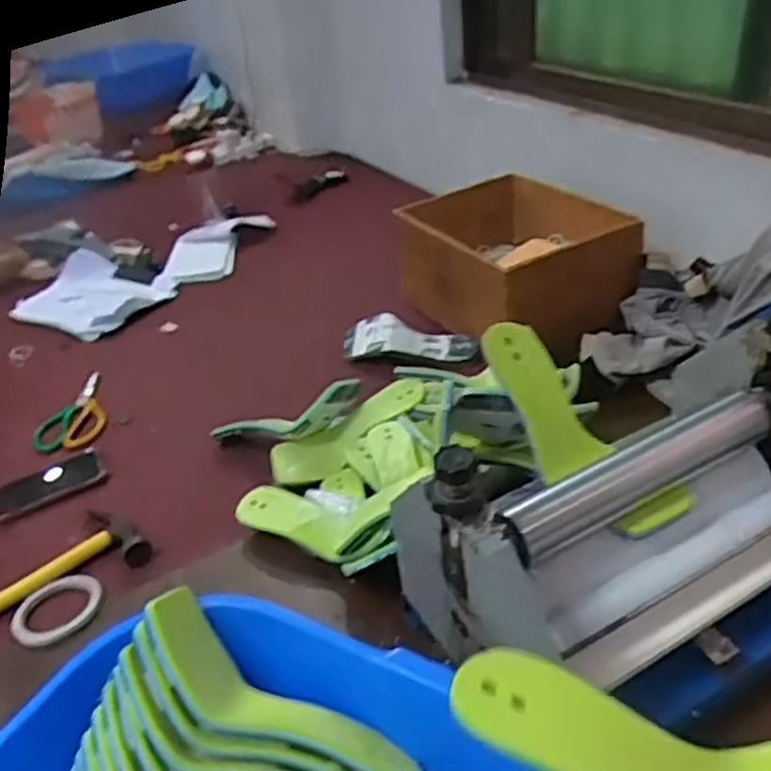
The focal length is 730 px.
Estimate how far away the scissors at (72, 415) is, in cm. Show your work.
Edge pixels: (101, 377), (32, 446)
Real size across the line of sight ≈ 15.5 cm
Size in pixels = √((101 - 32)² + (446 - 377)²) = 98 px
Depth = focal length × real size / size in pixels = 730 × 15.5 / 98 = 115.5 cm
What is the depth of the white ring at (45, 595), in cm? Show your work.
Edge pixels: (13, 638), (101, 585)
Real size across the line of sight ≈ 11.6 cm
Size in pixels = √((101 - 13)² + (638 - 585)²) = 103 px
Depth = focal length × real size / size in pixels = 730 × 11.6 / 103 = 82.2 cm
